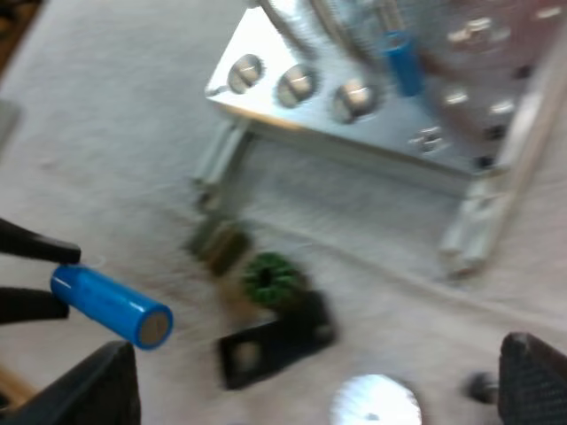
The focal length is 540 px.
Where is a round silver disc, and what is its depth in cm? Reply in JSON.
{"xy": [370, 398], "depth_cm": 33.5}
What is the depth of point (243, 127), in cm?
46.0
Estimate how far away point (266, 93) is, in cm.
41.6
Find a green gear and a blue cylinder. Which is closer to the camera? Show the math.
Green gear: pixel (275, 285), depth ≈ 37.6 cm
Blue cylinder: pixel (399, 46), depth ≈ 33.2 cm
Depths: 33.2 < 37.6
Closer: blue cylinder
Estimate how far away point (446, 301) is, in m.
0.361
